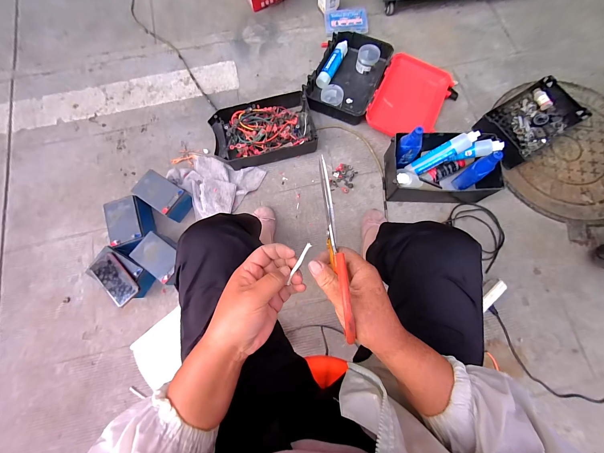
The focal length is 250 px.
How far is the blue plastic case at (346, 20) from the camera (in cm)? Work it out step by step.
Edge pixels: (324, 22), (368, 20)
Actual span ≈ 18.8 cm
Apparent span = √((368 - 324)² + (22 - 20)²) = 44 px
Distance = focal length · actual span / apparent span = 250 · 18.8 / 44 = 106.8 cm
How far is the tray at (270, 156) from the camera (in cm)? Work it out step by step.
Edge pixels: (214, 151), (315, 128)
Actual span ≈ 39.0 cm
Apparent span = √((315 - 214)² + (151 - 128)²) = 104 px
Distance = focal length · actual span / apparent span = 250 · 39.0 / 104 = 93.8 cm
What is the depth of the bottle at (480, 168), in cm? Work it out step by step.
Edge pixels: (453, 188), (503, 152)
Actual span ≈ 19.6 cm
Apparent span = √((503 - 453)² + (188 - 152)²) = 62 px
Distance = focal length · actual span / apparent span = 250 · 19.6 / 62 = 79.0 cm
